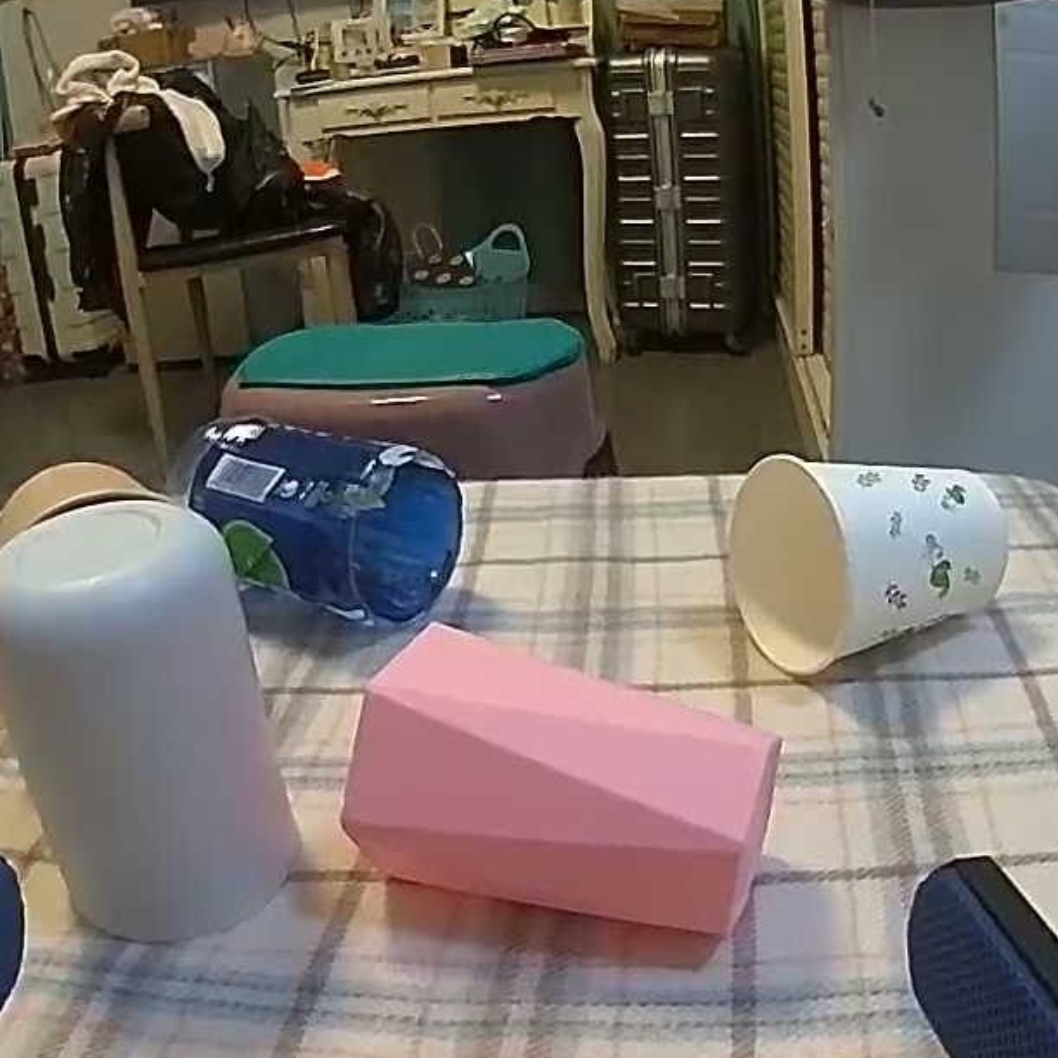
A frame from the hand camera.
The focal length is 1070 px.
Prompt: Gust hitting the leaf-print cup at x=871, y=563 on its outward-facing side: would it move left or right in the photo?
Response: Left

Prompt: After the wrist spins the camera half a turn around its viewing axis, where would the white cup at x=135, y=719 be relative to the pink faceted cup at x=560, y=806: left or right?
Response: Right

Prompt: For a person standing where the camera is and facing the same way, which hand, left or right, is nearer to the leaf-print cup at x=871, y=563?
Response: Right

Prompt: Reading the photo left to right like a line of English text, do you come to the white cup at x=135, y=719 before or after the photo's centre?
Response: Before

